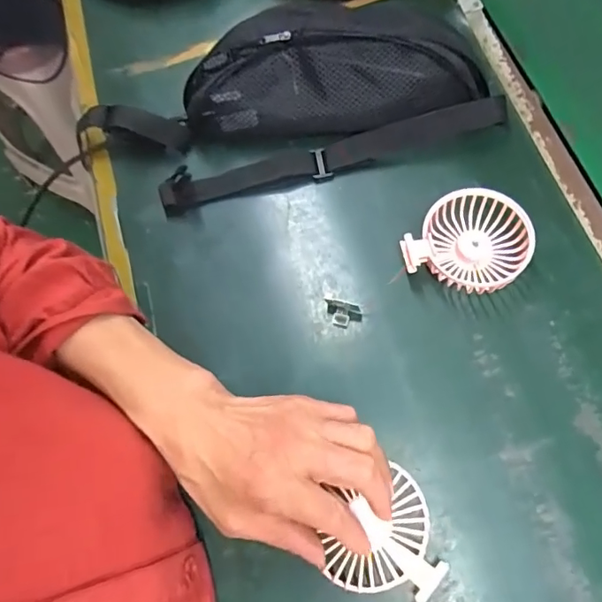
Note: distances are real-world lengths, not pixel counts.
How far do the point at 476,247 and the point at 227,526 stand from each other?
0.282 metres

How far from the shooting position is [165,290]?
46.1cm

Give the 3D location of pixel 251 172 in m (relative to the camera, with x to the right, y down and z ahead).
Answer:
(-0.044, -0.122, 0.483)

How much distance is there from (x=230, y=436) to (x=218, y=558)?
0.118 m

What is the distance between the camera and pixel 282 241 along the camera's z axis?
456 mm

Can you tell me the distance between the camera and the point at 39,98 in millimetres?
1020

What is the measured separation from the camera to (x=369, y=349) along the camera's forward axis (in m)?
0.415

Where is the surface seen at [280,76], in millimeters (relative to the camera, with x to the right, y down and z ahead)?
(-15, -202, 453)

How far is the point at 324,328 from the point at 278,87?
0.223 meters

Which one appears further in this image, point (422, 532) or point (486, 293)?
point (486, 293)

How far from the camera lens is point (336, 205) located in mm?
465

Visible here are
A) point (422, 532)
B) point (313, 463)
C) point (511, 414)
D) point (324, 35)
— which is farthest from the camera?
point (324, 35)

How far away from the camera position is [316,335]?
0.424 meters

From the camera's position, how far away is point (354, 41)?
1.428ft

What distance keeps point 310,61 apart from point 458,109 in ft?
0.455

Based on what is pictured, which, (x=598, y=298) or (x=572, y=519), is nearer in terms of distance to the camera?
(x=572, y=519)

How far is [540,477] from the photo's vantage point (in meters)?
0.357

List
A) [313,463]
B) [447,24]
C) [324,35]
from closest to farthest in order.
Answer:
[313,463]
[324,35]
[447,24]

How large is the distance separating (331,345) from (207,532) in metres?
0.166

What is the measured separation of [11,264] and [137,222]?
0.153 meters

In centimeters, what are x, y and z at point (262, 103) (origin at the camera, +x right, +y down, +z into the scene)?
(-3.2, -18.0, 46.2)

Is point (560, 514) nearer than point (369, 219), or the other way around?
point (560, 514)

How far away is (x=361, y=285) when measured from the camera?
431 millimetres
